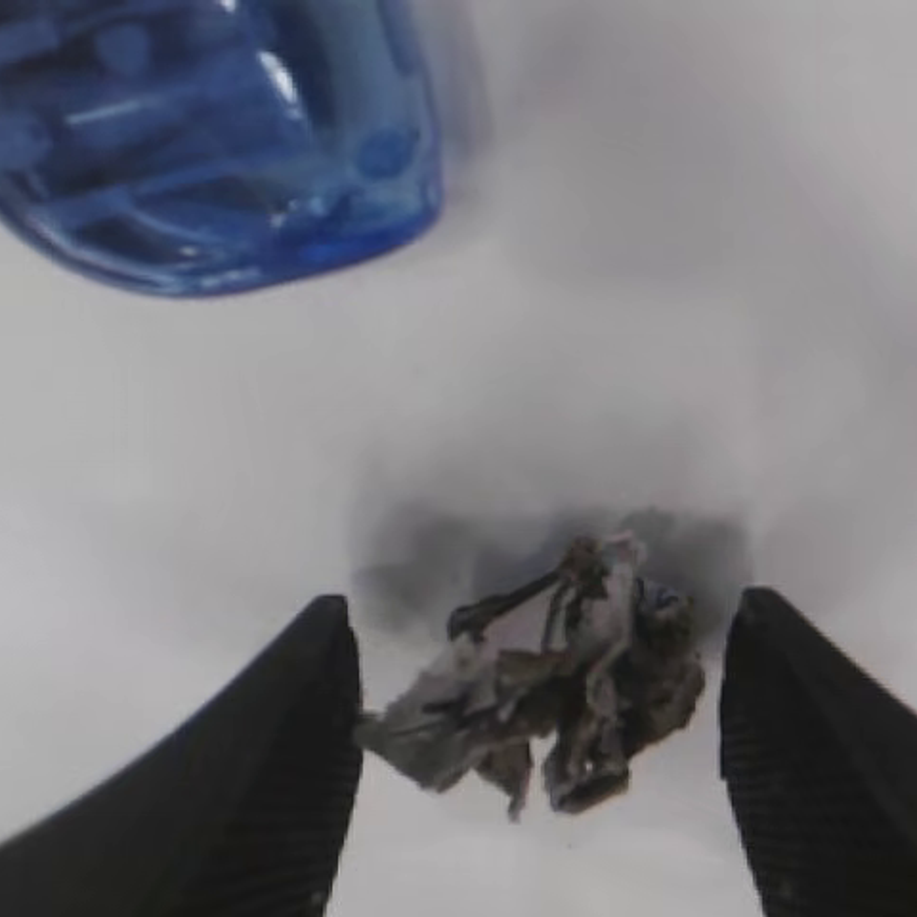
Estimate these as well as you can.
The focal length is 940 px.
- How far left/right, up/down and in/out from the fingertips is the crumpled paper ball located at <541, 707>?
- 0.0 centimetres right, then 0.1 centimetres down, then 1.5 centimetres back
